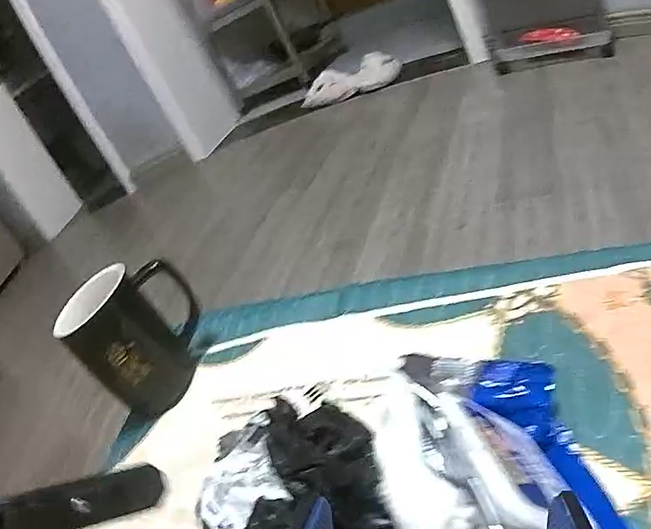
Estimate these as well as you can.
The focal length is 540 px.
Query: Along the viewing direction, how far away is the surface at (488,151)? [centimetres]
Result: Looks like 106 centimetres.
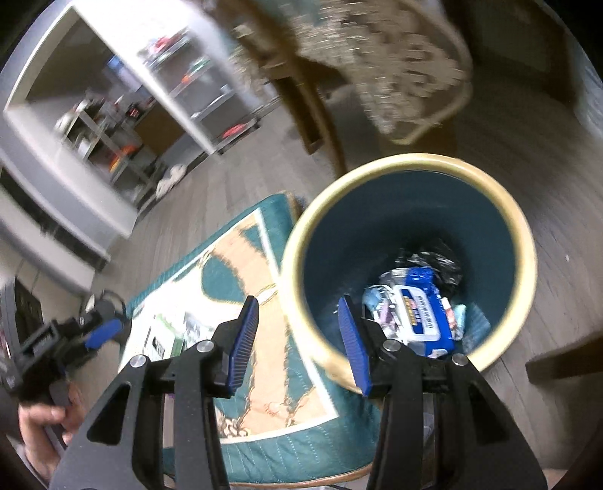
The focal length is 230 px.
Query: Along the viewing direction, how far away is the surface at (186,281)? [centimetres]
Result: Looks like 39 centimetres.
